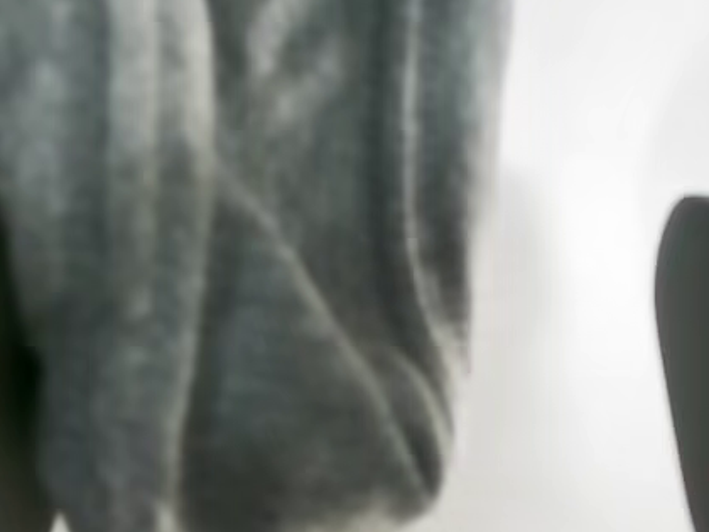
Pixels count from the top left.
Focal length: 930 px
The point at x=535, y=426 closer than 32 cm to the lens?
yes

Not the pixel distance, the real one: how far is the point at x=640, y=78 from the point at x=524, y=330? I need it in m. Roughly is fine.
0.04 m

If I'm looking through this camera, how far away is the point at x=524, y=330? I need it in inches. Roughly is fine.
6 in

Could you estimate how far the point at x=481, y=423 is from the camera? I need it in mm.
151 mm

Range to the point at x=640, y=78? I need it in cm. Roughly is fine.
15 cm

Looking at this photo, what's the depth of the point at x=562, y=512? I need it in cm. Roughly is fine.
15 cm

